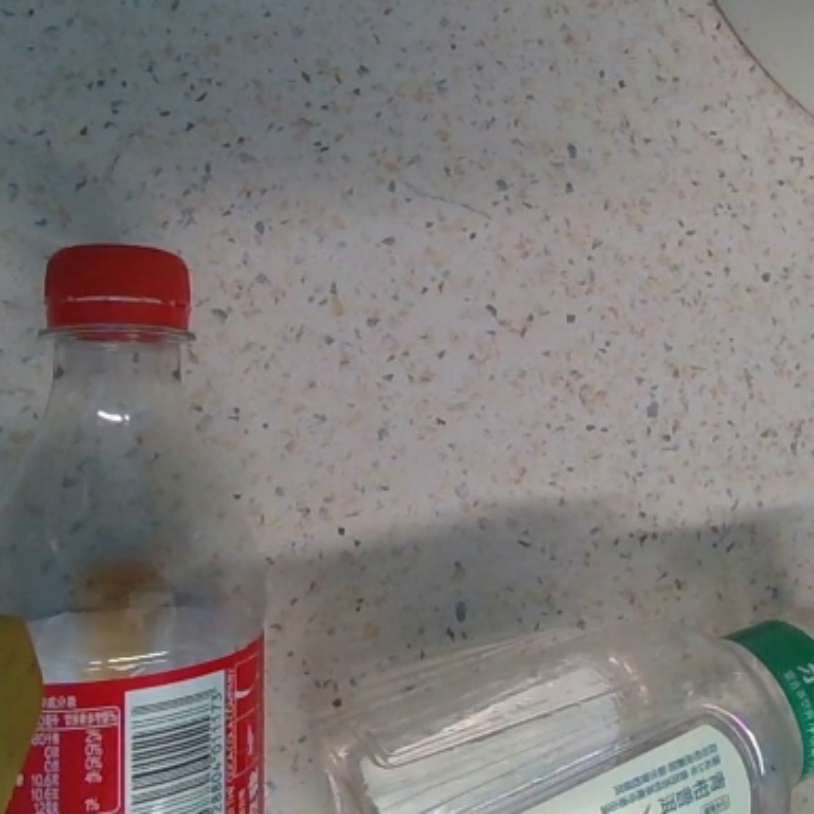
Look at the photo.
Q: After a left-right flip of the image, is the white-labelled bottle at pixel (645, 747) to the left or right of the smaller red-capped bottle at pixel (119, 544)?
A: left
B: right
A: A
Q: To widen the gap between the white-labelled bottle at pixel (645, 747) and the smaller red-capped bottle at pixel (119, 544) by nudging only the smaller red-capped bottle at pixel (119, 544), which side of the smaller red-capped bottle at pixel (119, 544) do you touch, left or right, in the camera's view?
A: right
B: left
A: A
